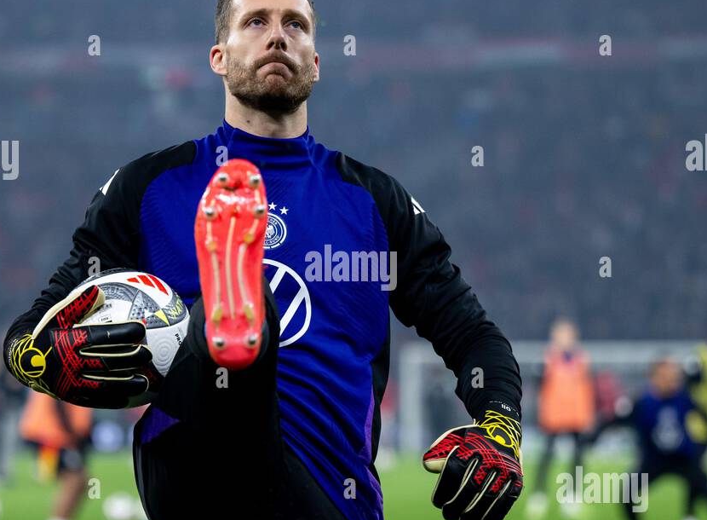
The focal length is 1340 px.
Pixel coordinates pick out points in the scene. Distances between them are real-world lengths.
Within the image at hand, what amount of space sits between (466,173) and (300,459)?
24901mm

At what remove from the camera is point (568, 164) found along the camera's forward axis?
26938 millimetres

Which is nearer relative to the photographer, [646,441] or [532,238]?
[646,441]

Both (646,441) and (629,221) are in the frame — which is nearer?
(646,441)

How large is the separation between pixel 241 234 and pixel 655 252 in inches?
943

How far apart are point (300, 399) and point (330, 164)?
1.94 ft

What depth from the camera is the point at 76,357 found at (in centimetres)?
242

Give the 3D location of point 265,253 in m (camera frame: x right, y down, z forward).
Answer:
(-0.18, -0.01, 2.75)

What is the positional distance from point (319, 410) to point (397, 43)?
2691 cm

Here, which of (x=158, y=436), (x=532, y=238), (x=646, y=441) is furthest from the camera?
(x=532, y=238)

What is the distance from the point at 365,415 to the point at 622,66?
2627 centimetres

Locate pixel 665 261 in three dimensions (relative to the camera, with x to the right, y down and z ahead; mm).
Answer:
(5859, 25, 25151)

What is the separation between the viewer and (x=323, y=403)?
2.66 meters

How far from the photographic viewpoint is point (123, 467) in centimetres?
1839

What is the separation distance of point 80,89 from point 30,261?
4455mm

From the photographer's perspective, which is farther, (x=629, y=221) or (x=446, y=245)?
(x=629, y=221)

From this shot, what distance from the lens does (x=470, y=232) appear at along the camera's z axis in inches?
1024

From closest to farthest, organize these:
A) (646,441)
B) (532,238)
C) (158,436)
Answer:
1. (158,436)
2. (646,441)
3. (532,238)

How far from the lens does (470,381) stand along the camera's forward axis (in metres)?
2.73

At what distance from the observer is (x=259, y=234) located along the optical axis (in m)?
2.18

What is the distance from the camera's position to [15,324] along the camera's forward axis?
2.56 metres

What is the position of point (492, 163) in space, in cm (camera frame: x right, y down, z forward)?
(282, -195, 2719)

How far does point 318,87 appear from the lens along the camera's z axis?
2761 cm
